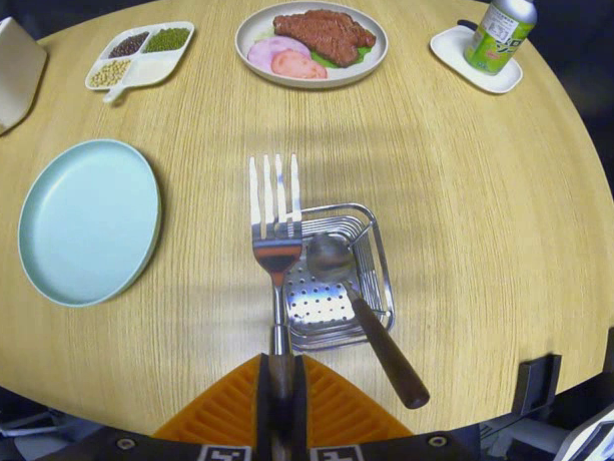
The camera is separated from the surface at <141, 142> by 13.7 inches.
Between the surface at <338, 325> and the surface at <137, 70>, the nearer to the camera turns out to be the surface at <338, 325>.
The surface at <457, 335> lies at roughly 11.2 inches from the camera.
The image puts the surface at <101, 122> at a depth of 14.1 inches.
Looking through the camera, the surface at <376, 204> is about 12.6 inches away.
